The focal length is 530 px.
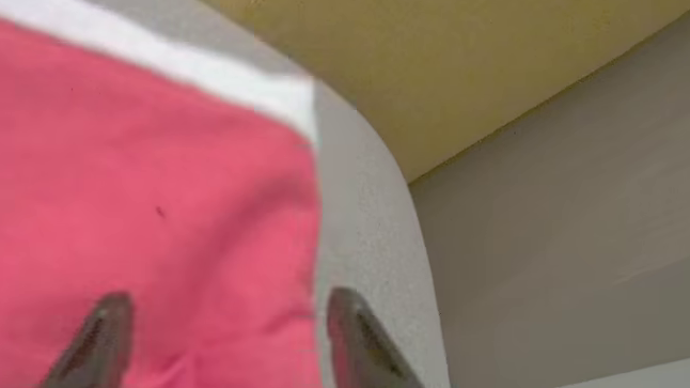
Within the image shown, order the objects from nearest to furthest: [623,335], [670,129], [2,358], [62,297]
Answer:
[2,358]
[62,297]
[670,129]
[623,335]

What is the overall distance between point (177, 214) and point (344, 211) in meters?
0.127

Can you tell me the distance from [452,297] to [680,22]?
296 mm

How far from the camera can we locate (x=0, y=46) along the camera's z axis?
20.6 cm

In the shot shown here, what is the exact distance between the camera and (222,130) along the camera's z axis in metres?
0.278

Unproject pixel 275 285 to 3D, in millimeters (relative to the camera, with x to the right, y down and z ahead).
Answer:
(-31, 42, 238)

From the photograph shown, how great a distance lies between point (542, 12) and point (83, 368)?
0.447 m

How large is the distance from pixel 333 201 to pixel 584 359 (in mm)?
414

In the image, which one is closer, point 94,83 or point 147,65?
point 94,83

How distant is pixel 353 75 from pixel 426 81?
0.064m

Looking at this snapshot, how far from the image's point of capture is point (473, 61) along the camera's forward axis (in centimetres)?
48.1

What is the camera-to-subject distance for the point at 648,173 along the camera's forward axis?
0.488 metres

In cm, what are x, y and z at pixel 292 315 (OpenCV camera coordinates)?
(-2.3, 5.4, 23.2)

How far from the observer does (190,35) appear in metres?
0.311

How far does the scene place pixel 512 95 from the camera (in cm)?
52.1

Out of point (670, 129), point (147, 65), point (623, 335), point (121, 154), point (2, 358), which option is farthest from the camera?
point (623, 335)

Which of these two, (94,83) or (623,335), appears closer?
(94,83)

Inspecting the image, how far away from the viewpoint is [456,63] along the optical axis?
48.0cm

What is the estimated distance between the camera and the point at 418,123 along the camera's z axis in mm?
533

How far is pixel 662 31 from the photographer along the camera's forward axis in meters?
0.518

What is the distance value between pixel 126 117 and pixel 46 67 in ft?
0.133

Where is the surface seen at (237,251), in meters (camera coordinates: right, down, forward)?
(-0.049, 0.026, 0.238)
